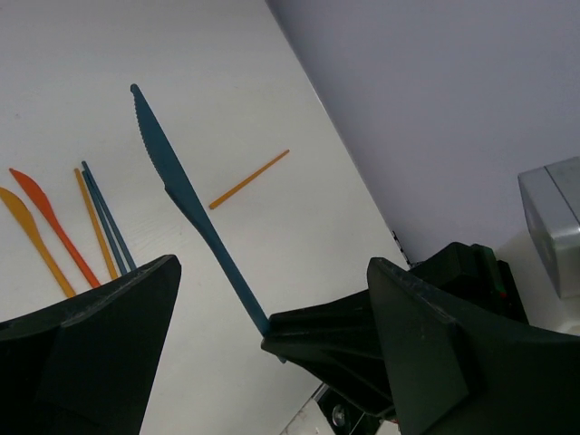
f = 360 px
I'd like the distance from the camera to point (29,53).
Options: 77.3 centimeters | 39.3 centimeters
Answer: 39.3 centimeters
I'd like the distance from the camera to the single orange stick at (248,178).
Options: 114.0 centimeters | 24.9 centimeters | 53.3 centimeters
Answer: 53.3 centimeters
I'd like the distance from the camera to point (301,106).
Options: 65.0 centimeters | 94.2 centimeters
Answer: 65.0 centimeters
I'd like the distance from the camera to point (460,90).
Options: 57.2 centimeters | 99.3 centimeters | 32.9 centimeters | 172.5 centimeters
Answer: 57.2 centimeters
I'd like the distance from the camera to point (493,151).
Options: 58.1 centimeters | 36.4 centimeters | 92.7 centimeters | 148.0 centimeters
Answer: 58.1 centimeters
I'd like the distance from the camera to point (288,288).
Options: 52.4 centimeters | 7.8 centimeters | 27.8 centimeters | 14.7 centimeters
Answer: 52.4 centimeters
